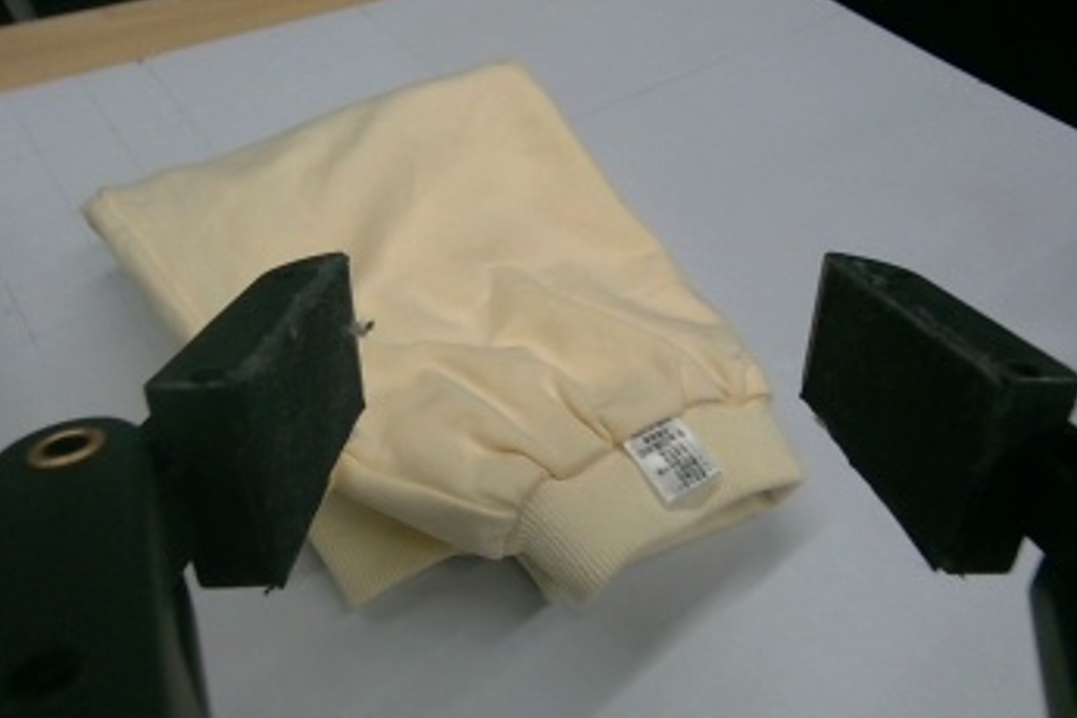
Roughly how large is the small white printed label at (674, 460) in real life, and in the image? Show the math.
True size ~ 2.3 cm
Edge pixels: (650, 427), (701, 498)
Size in the image = sqrt((701 - 650)**2 + (498 - 427)**2) = 87 px
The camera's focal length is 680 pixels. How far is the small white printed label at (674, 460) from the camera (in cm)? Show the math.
Distance from the camera = focal length * true size / size in the image = 680 * 2.3 / 87 = 18.0 cm
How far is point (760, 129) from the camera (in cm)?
35.2
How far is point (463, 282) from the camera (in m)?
0.222
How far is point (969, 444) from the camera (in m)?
0.076
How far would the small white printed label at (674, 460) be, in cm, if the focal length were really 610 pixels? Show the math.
Distance from the camera = focal length * true size / size in the image = 610 * 2.3 / 87 = 16.1 cm
